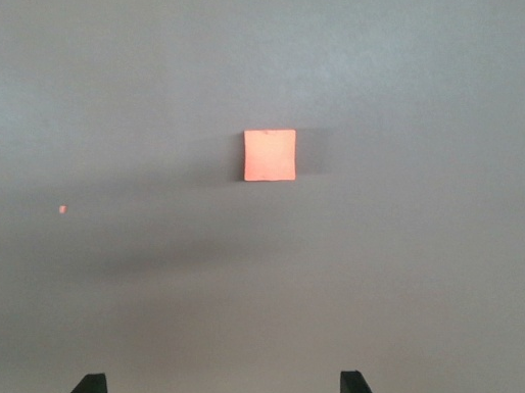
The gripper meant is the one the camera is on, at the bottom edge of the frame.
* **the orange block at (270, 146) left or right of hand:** right
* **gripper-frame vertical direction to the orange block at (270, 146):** up
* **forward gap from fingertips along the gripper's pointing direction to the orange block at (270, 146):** 33.9 centimeters
